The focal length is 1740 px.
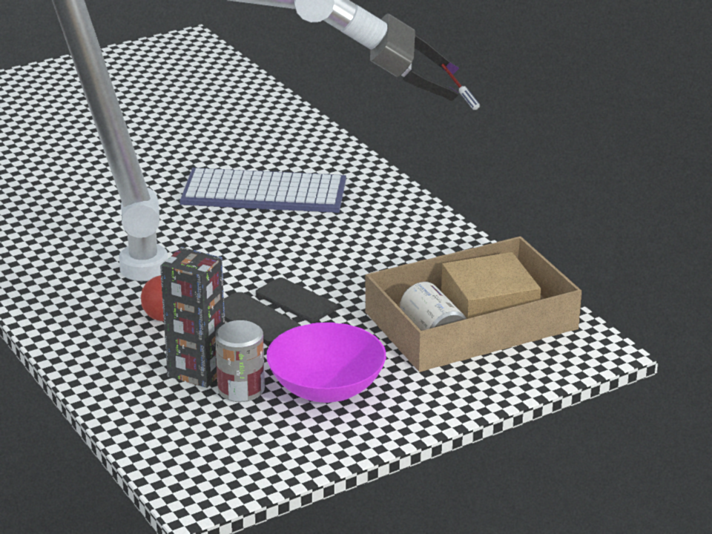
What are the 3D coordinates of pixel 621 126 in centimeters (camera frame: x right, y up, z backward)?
(77.2, 40.8, -504.2)

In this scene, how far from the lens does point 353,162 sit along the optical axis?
3425 mm

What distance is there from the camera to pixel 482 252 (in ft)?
9.827

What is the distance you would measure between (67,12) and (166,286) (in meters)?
0.478

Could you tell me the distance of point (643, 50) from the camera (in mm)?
5509

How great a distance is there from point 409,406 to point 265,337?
294 mm

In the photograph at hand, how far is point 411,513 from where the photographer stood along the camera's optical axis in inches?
138.39

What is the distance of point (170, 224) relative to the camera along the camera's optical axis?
126.32 inches

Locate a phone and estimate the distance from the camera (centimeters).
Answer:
[258,315], 292.3 centimeters

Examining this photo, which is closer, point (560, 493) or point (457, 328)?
point (457, 328)

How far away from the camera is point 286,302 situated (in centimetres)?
295.8

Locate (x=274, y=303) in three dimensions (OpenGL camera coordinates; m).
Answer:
(-0.140, -0.063, -2.966)

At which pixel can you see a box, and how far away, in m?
[488, 284], 2.880 m

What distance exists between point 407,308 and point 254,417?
1.127 ft

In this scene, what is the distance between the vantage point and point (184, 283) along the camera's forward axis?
267.0 cm

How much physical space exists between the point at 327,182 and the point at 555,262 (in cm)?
120.6

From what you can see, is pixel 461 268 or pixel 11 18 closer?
pixel 461 268

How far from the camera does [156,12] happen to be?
18.937ft

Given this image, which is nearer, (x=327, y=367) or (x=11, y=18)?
(x=327, y=367)
